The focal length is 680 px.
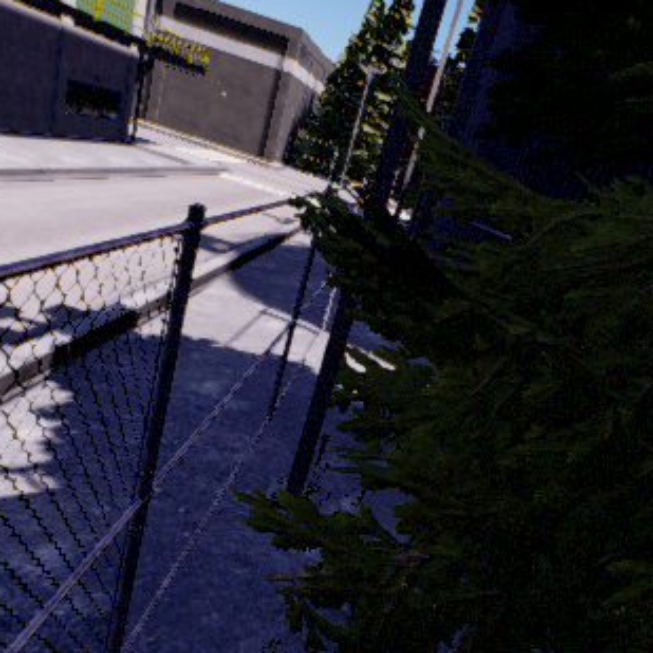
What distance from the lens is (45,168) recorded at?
23.9 metres

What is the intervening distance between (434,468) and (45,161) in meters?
26.4

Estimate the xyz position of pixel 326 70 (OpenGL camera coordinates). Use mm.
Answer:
(278, 27174, -81345)

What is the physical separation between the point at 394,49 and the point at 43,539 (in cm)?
6662

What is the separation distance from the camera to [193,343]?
12.3m

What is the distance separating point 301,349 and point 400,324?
301 inches

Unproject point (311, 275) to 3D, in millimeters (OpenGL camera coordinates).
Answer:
(-403, 1361, -21192)

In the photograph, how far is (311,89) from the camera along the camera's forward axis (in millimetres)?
76690

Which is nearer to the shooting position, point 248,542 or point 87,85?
point 248,542

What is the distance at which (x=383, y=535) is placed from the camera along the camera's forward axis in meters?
4.31

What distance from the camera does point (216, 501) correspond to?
21.8 ft

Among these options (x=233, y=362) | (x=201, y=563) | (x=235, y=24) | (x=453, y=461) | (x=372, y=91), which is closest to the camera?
(x=453, y=461)

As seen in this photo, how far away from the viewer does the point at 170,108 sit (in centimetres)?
6631

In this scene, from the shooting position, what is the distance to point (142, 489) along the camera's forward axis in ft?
12.6

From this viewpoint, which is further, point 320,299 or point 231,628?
point 320,299

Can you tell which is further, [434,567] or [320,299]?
[320,299]

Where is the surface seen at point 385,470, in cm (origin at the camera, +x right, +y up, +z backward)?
(46, -113, -512)

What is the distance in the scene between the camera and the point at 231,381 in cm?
1038

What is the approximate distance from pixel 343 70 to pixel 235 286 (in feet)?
181

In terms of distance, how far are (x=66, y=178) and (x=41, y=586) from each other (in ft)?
71.0

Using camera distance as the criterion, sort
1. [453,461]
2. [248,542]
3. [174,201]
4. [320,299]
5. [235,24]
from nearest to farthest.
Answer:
[453,461] < [248,542] < [320,299] < [174,201] < [235,24]

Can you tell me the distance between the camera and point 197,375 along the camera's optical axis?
10.3m

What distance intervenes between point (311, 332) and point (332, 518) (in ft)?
32.9
